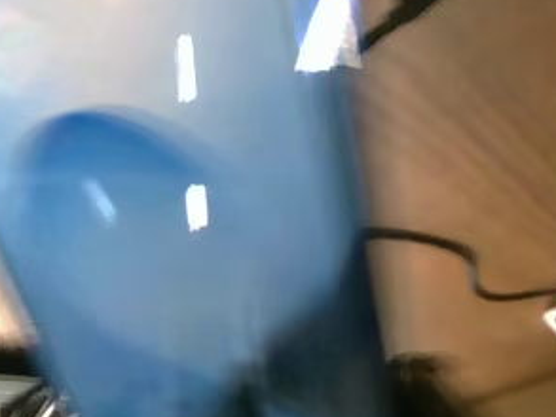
**Question:** So which is further, the surface at <376, 82> or the surface at <507, 357>?
**Answer:** the surface at <507, 357>

**Question:** The surface at <553, 29> nearer to the lens than the surface at <431, 308>?
**Answer:** yes

**Question:** Estimate depth: the surface at <536, 395>. [meters]
**Answer:** 0.857 m

**Question:** In this picture, how far from the camera is the surface at <414, 29> in meters?
**Answer:** 0.220 m

**Question:** distance camera the surface at <534, 406>
[meters]
**Answer:** 0.855 m

